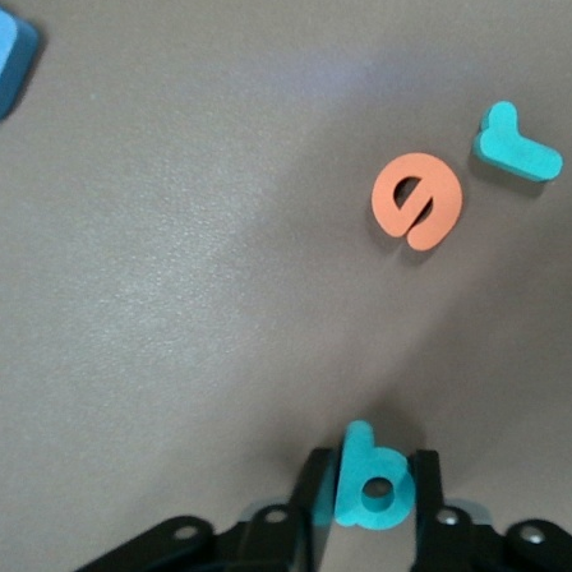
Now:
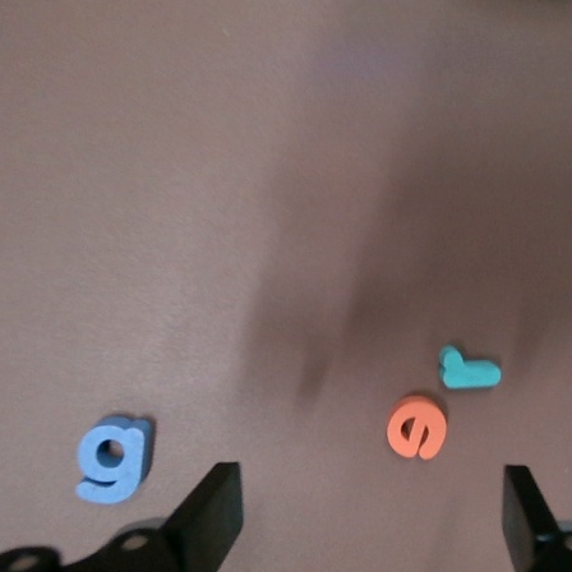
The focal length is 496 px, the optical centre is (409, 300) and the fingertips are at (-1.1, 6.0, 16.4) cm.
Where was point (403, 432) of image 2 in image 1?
[396, 194]
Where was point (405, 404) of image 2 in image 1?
[412, 153]
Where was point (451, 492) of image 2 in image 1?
[432, 319]
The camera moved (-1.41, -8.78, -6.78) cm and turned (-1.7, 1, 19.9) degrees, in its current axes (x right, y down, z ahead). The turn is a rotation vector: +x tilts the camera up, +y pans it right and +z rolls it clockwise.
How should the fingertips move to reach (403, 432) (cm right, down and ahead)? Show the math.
Match in image 1: (396, 194)
Lens distortion: small
With the camera's turn undone = (396, 194) rotated by (1.7, -1, -19.9) degrees = (349, 191)
Shift in y = 191 - 432 = -241 px
Pixels from centre = 191 - 300 = -109 px
Depth = (focal length · move down - pixels from centre · move ahead) / shift = (496 · (-8.78) - (-109) · (-6.78)) / (-241) = (-4354.88 - 739.02) / (-241) = -5093.9 / (-241) = 21.1 cm
Right of the camera = (x - centre x) · depth / focal length = (403 - 409) · 21.1 / 496 = -0.3 cm
Down from the camera = (y - centre y) · depth / focal length = (432 - 300) · 21.1 / 496 = 5.6 cm
From the fingertips = (right, down, depth) - fingertips = (-0.3, 5.6, 21.1) - (-1.1, 6.0, 16.4) = (0.8, -0.4, 4.7) cm
Is that point where the fingertips would close? no
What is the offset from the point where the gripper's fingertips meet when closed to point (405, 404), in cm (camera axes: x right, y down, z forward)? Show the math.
Match in image 1: (412, 153)
Lens distortion: small
With the camera's turn undone = (412, 153) rotated by (1.7, -1, -19.9) degrees = (350, 146)
Shift in y = 146 - 404 = -258 px
Pixels from centre = 146 - 300 = -154 px
Depth = (focal length · move down - pixels from centre · move ahead) / shift = (496 · (-8.78) - (-154) · (-6.78)) / (-258) = (-4354.88 - 1044.12) / (-258) = -5399 / (-258) = 20.9 cm
Right of the camera = (x - centre x) · depth / focal length = (405 - 409) · 20.9 / 496 = -0.2 cm
Down from the camera = (y - centre y) · depth / focal length = (404 - 300) · 20.9 / 496 = 4.4 cm
From the fingertips = (right, down, depth) - fingertips = (-0.2, 4.4, 20.9) - (-1.1, 6.0, 16.4) = (0.9, -1.6, 4.5) cm
Is that point where the fingertips would close? no
